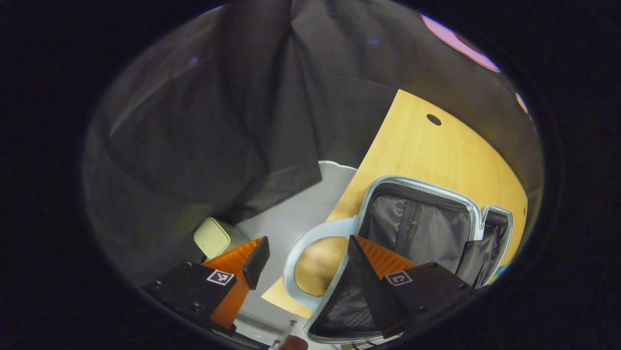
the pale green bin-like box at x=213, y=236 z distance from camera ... 25 inches
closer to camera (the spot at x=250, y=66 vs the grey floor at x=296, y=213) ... the spot at x=250, y=66
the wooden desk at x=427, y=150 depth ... 10 inches
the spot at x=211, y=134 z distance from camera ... 16 inches
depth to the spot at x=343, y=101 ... 23 inches
